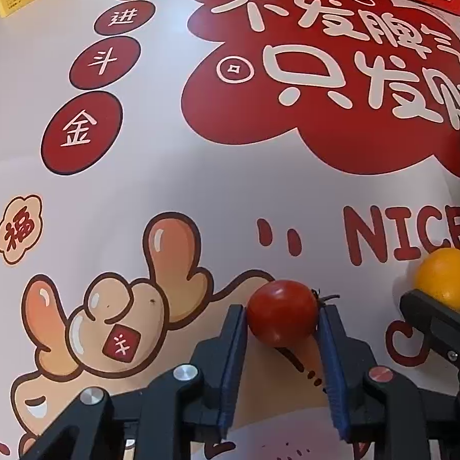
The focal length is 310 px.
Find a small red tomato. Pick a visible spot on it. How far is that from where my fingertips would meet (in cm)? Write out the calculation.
Where the fingertips would meet: at (276, 318), depth ≈ 13.1 cm
Small red tomato: at (283, 310), depth ≈ 11.5 cm
Ahead = object depth - fingertip depth = 11.5 - 13.1 = -1.6 cm
Right of the fingertips ≈ 0.3 cm
Down from the fingertips ≈ -0.7 cm
Total distance = sqrt(ahead^2 + right^2 + down^2) = sqrt((-1.6)^2 + 0.3^2 + (-0.7)^2) = 1.8 cm
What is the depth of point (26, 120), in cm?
14.8
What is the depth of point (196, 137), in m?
0.160
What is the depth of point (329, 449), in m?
0.116
